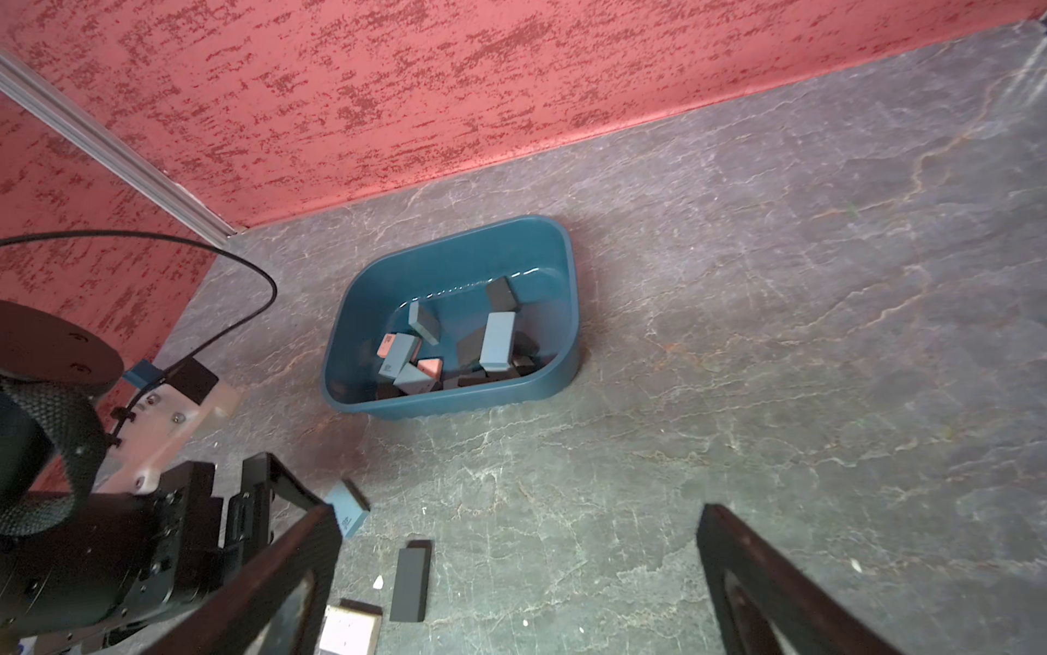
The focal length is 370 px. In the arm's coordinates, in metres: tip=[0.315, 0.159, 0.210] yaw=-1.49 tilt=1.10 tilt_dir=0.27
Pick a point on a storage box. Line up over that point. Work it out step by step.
Storage box: pixel (464, 397)
Where the gripper would land: (621, 571)
Gap right in the image ≈ -0.100 m
Gap up in the image ≈ 0.107 m
Image right, in the arm's axes = (cos(yaw), sin(yaw)) = (cos(-1.49), sin(-1.49)) = (0.081, -0.997)
Image up, in the arm's axes = (-sin(yaw), cos(yaw)) = (0.997, 0.081)
Move = gap right × image right + gap up × image up = -0.100 × (0.081, -0.997) + 0.107 × (0.997, 0.081) = (0.099, 0.108) m
Goal = tip + move = (0.315, 0.159) + (0.099, 0.108) = (0.414, 0.267) m
Length of the move = √(0.099² + 0.108²) = 0.147 m
Lined up before the move (within 0.02 m)? 0.147 ≥ 0.02, so no
